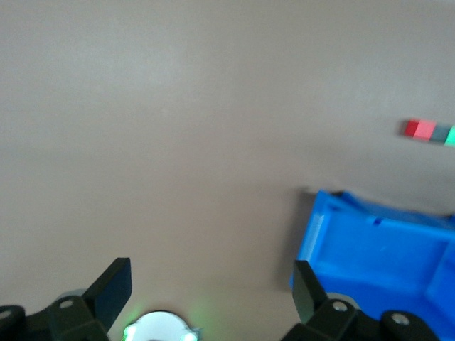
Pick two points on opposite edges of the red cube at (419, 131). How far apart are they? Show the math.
Real size ≈ 4.1 cm
Edges: (418, 139), (421, 120)
Size in the image = √((421 − 418)² + (139 − 120)²) = 19 px
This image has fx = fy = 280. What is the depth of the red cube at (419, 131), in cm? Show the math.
Depth = focal length × real size ÷ size in the image = 280 × 4.1 ÷ 19 = 60.4 cm
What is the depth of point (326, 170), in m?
0.624
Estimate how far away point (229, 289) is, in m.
0.703
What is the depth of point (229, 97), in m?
0.594
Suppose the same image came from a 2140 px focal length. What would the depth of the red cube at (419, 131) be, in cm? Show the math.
Depth = focal length × real size ÷ size in the image = 2140 × 4.1 ÷ 19 = 461.8 cm
